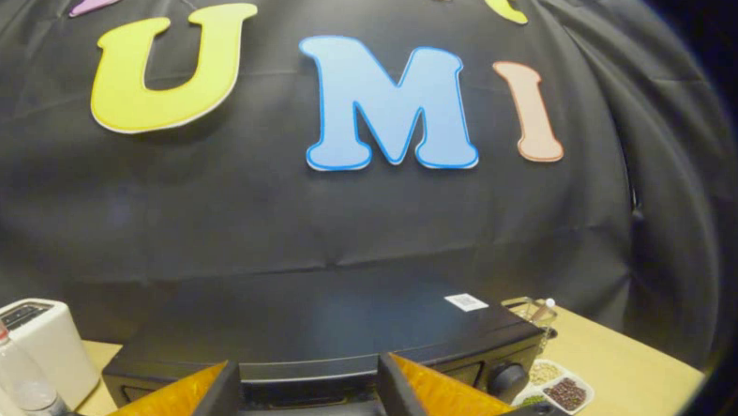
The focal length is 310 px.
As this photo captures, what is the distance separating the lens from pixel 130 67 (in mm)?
378

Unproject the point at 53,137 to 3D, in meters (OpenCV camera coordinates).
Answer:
(-0.577, -0.180, 0.314)

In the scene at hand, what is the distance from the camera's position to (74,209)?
34.2 cm

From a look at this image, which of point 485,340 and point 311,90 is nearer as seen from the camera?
point 485,340

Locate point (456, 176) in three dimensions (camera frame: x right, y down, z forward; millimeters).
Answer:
(174, -72, 574)

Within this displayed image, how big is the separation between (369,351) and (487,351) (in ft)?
0.280

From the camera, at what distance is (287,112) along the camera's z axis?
484 millimetres

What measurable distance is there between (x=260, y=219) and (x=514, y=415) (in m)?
0.463

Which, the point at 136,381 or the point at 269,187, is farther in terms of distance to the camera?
the point at 269,187

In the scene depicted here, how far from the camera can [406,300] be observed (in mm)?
286

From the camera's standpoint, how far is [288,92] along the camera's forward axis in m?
0.485

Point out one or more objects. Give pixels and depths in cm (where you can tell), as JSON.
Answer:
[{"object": "clear plastic bottle", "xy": [12, 375]}, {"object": "black electric oven", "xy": [317, 328], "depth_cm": 22.1}, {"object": "divided dish", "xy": [557, 389]}]

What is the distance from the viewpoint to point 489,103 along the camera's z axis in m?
0.619

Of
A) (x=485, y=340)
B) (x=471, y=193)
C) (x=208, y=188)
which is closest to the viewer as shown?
(x=485, y=340)

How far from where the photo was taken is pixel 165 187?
41.1 cm

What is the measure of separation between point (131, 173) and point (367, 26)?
0.579 metres

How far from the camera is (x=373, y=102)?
1.744ft

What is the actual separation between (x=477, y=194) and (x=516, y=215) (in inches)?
4.99
